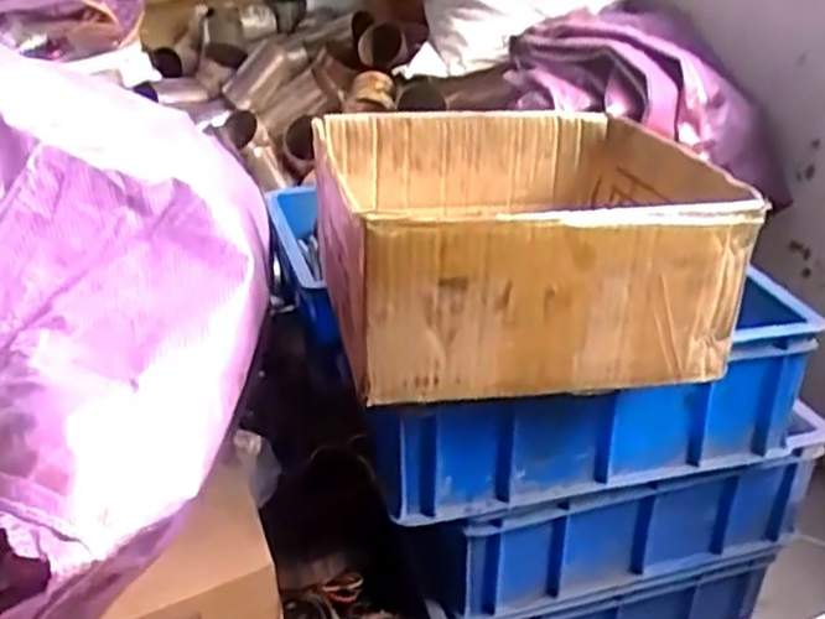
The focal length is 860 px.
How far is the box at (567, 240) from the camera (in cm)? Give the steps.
Opposite edges: (318, 246), (765, 220)
Physical size ~ 37.8 cm
Size in pixels = sqrt((765 - 318)**2 + (246 - 220)**2) = 448 px
Distance from the camera = focal length * physical size / size in pixels = 860 * 37.8 / 448 = 72.6 cm
